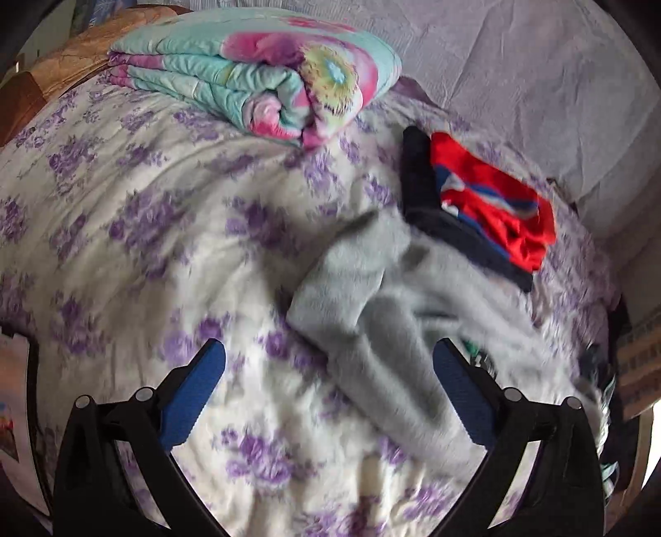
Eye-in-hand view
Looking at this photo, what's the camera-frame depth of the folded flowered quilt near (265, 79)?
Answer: around 19.8 cm
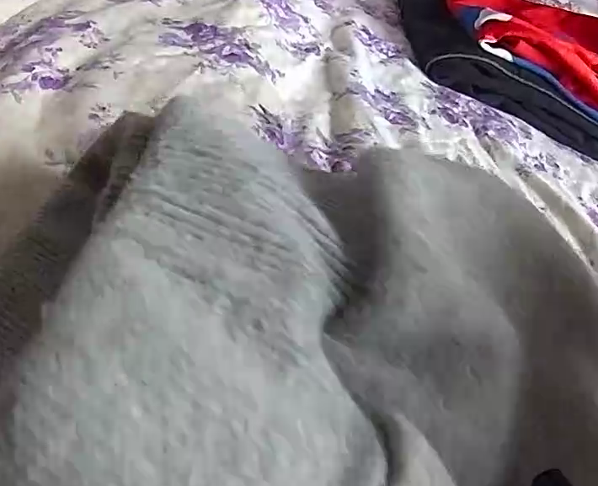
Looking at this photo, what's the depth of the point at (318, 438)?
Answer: around 7.8 cm
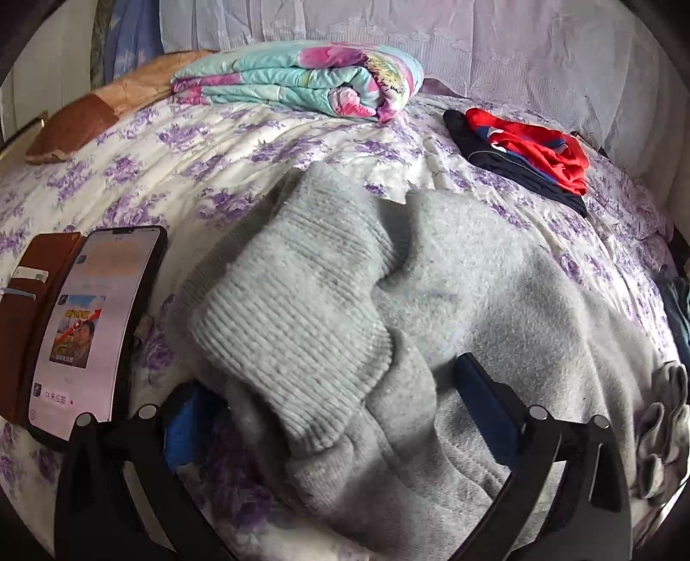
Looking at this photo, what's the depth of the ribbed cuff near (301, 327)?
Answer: around 6.0 cm
